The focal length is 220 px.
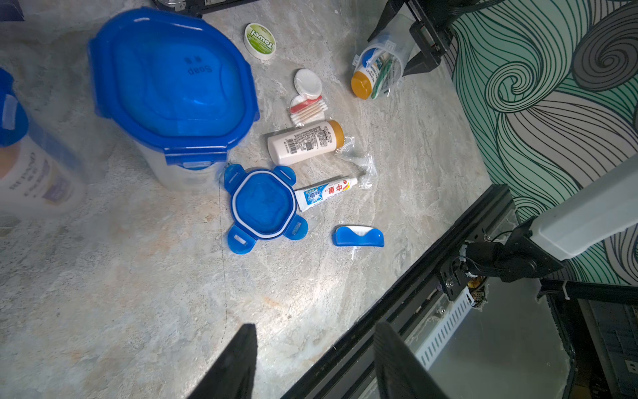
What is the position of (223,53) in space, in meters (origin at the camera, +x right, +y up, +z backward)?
(-0.060, 0.094, -0.149)

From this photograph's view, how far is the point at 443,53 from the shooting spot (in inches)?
13.38

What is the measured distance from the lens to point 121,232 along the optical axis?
0.727 feet

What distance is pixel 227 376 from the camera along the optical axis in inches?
2.56

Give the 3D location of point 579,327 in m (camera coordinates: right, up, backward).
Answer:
(0.794, -0.344, -0.667)

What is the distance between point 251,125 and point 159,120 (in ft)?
0.17

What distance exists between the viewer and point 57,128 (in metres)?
0.21

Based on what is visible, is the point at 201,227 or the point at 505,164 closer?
the point at 201,227

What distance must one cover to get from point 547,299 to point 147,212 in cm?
96.4

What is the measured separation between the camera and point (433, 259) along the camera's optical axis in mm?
436

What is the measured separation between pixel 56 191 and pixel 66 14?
191 mm

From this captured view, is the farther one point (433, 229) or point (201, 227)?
point (433, 229)

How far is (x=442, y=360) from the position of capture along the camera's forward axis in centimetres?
39.8

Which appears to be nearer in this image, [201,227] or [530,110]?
[201,227]

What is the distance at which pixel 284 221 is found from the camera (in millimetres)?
294

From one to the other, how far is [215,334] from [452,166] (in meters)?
0.56

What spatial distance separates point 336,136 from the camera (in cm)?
33.8

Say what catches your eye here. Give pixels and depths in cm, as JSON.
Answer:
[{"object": "loose blue lid", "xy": [264, 207], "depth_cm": 28.8}, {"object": "white bottle", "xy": [304, 141], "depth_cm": 31.9}, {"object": "black frame rail", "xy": [397, 304], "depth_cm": 37.0}, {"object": "toothpaste tube", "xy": [324, 191], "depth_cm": 33.5}, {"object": "blue razor", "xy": [357, 236], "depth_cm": 35.0}]
